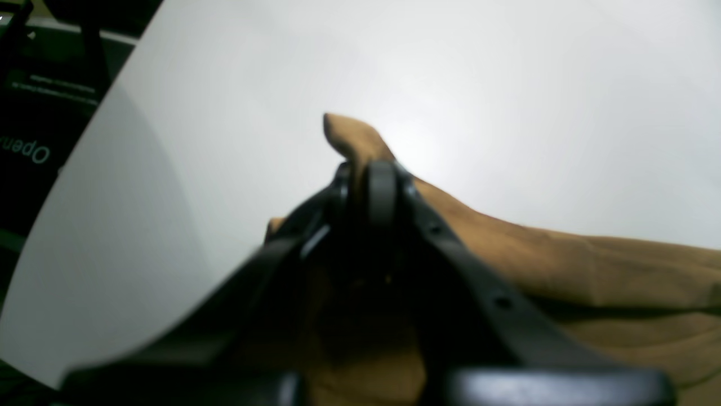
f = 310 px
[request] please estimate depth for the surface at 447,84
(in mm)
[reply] 277 mm.
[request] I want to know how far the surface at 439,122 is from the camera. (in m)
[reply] Depth: 0.262 m.
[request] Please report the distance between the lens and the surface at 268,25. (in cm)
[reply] The depth is 27.4 cm.
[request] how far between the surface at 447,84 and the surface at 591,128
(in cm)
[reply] It comes to 14.0 cm.
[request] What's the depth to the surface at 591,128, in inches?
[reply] Roughly 11.1 in from the viewpoint.
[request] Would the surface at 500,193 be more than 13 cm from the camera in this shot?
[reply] yes
